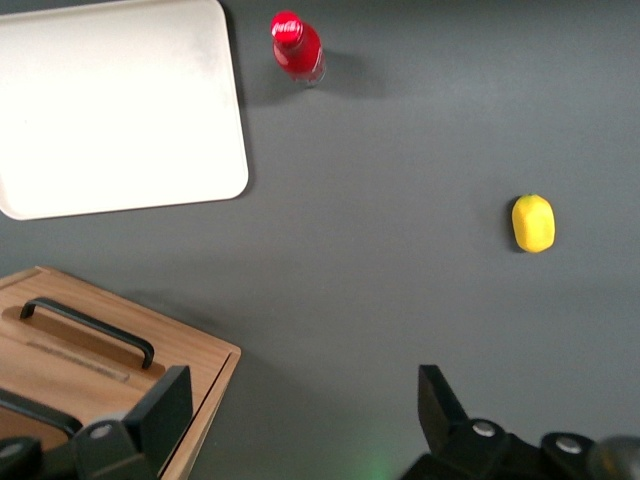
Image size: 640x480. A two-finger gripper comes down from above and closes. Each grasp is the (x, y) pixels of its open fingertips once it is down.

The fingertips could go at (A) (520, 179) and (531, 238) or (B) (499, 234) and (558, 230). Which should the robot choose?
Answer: B

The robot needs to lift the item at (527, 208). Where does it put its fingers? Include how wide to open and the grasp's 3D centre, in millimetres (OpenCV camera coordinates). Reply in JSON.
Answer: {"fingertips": [[504, 200], [556, 230]], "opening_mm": 89, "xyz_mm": [288, -35, 535]}

